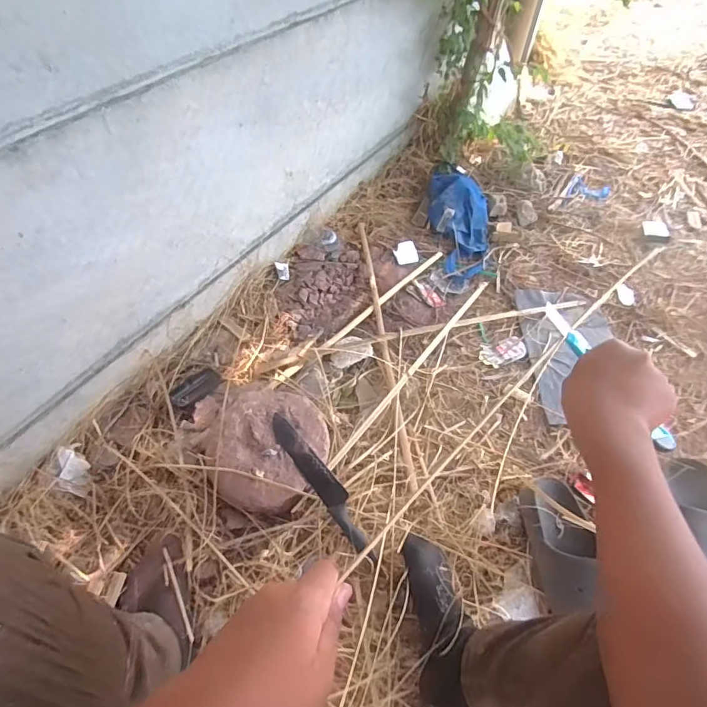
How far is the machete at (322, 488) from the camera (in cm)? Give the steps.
Edges: (273, 414), (367, 543)
Physical span ≈ 27.5 cm
Span in pixels = sqrt((367 - 273)^2 + (543 - 414)^2) = 160 px
Focal length ≈ 460 px
Distance from the camera = focal length * physical span / span in pixels = 460 * 27.5 / 160 = 79.1 cm
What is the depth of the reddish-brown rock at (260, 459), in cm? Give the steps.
Edges: (201, 445), (330, 445)
Physical span ≈ 23.8 cm
Span in pixels = 330 - 201 = 129 px
Distance from the camera = focal length * physical span / span in pixels = 460 * 23.8 / 129 = 84.9 cm
